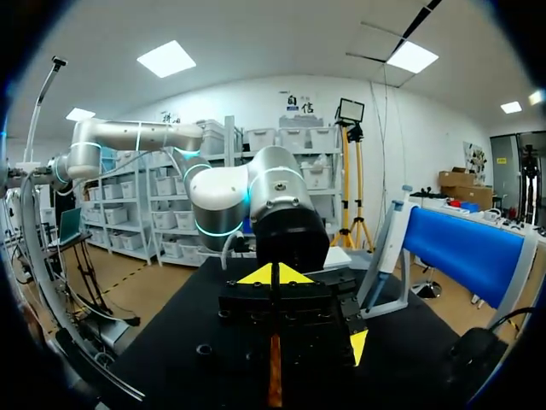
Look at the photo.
[request] How far does the spot at (x=261, y=55) lie from the point of view of this shot? Tell me briefly.
[reply] Roughly 171 centimeters.
[request] How far does the camera sit from the spot at (x=282, y=80)? Answer in a sentence.
[reply] The depth is 220 centimeters.
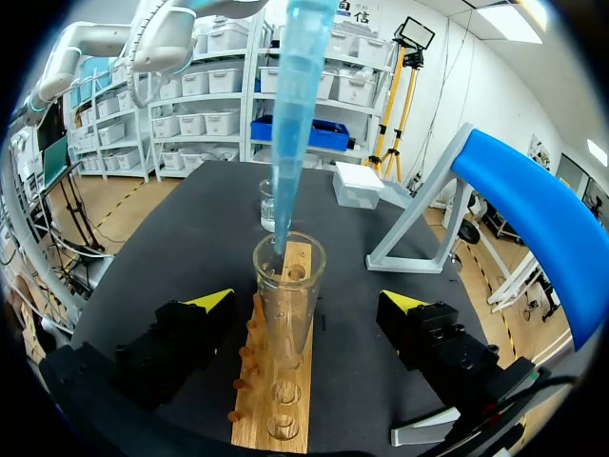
[request] How far does the spot at (x=399, y=211) lie from the point of view of this shot? Tell me briefly.
[reply] Roughly 50 centimeters.
[request] How far does the camera sit from the spot at (x=472, y=182)? Answer in a sentence.
[reply] The depth is 17 centimeters.
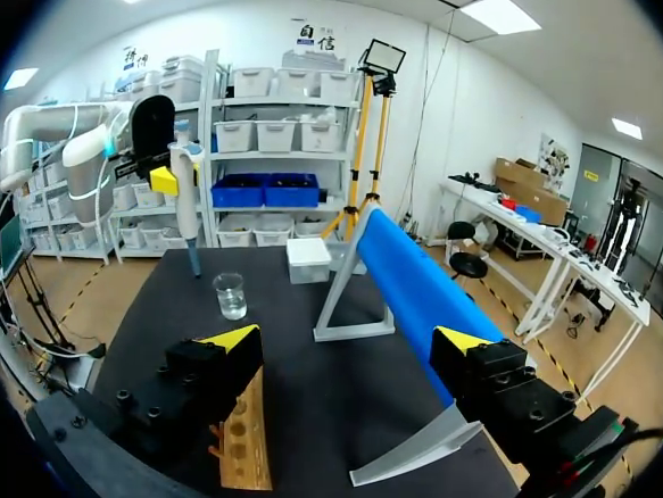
[request] How far does the spot at (x=367, y=216) lie from the point of view of this shot? Tell me briefly.
[reply] Roughly 34 centimeters.
[request] How far does the camera sit from the spot at (x=275, y=138)? Answer in a sentence.
[reply] The depth is 154 centimeters.
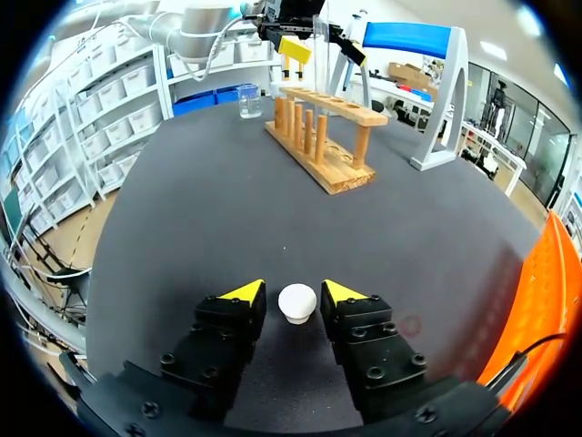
[request] How far does the spot at (x=143, y=214) lie from the point of view of this shot? Tell me briefly.
[reply] Roughly 19 centimeters.
[request] How far does the camera sit from the spot at (x=356, y=92)? Answer in a sentence.
[reply] The depth is 242 centimeters.
